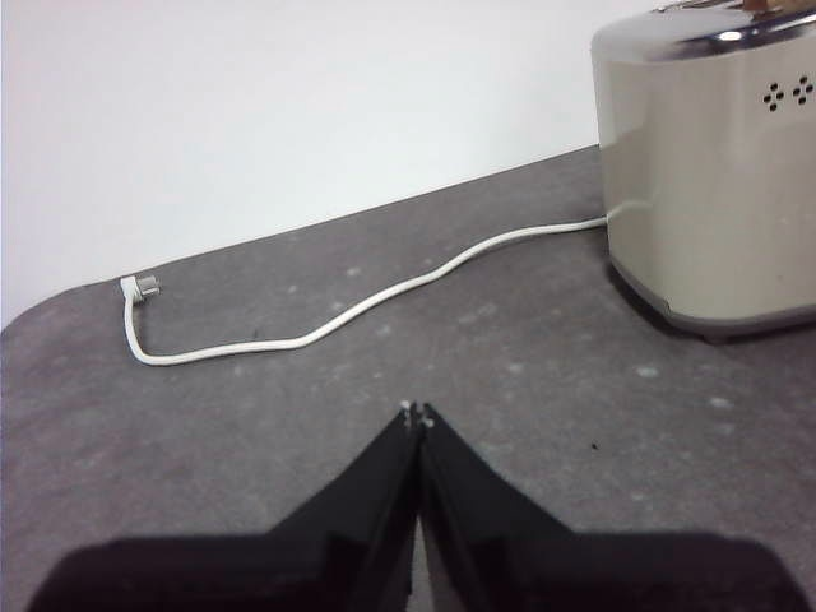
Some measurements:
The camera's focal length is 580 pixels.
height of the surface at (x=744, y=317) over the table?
It's 3.1 cm up.
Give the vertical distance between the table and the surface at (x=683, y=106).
Its height is 15.3 cm.
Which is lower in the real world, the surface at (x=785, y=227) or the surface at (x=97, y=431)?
It's the surface at (x=97, y=431).
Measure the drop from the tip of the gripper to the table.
The tips are 15.0 cm up.
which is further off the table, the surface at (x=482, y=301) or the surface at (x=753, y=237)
The surface at (x=753, y=237) is higher.
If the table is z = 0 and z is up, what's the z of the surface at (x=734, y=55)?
It's 17.4 cm up.
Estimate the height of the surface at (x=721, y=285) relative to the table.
It's 5.3 cm up.
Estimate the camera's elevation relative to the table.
The camera is at 23.5 cm.
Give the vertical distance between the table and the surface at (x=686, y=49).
It's 17.9 cm up.
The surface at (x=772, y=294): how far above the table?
Its height is 4.2 cm.
